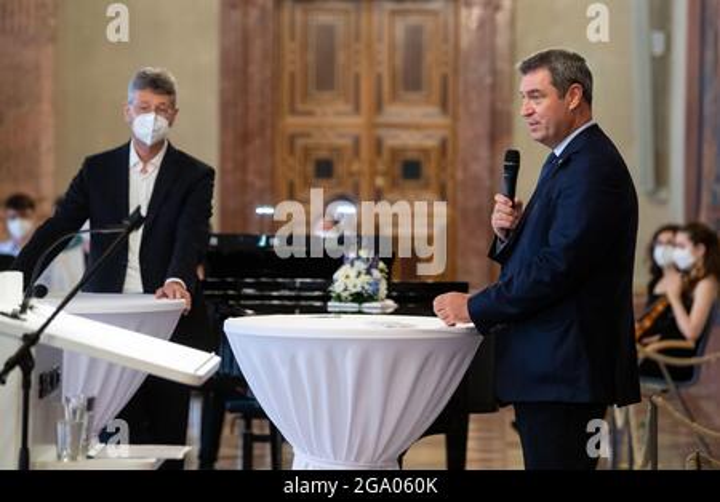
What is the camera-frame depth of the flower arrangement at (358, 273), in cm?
1085.9
